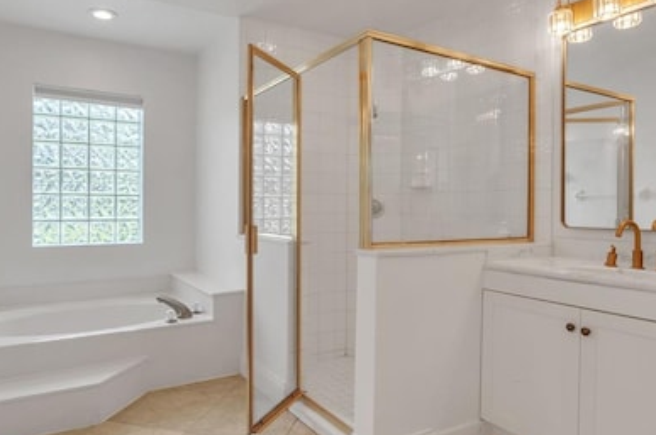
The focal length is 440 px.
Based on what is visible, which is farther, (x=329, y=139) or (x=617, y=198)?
(x=329, y=139)

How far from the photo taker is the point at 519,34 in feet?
8.49

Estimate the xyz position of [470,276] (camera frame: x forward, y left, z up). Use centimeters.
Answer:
(213, -64, -27)

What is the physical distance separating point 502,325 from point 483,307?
0.12m

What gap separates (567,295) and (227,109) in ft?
7.83

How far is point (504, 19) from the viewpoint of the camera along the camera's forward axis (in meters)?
2.68

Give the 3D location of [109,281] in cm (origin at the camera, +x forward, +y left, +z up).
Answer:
(342, 177, -52)

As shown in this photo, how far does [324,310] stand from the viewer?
2.80m

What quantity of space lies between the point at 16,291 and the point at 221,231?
1554 mm

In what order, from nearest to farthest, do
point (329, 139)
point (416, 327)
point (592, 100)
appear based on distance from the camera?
point (416, 327) → point (592, 100) → point (329, 139)

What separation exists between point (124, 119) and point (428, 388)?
10.1ft

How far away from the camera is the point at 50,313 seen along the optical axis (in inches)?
117

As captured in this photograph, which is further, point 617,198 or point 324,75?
point 324,75

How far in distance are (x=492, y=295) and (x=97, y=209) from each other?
300 cm

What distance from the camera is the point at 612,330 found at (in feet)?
5.66

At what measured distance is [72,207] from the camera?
3373 millimetres

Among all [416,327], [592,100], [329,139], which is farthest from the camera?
[329,139]

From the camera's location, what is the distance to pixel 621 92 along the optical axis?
2.20 meters

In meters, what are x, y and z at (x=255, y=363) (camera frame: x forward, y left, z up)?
(2.22, 0.38, -0.73)

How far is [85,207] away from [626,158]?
3.56 m

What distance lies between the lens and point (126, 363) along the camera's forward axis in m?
2.50

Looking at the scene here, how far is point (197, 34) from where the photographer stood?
10.8 ft
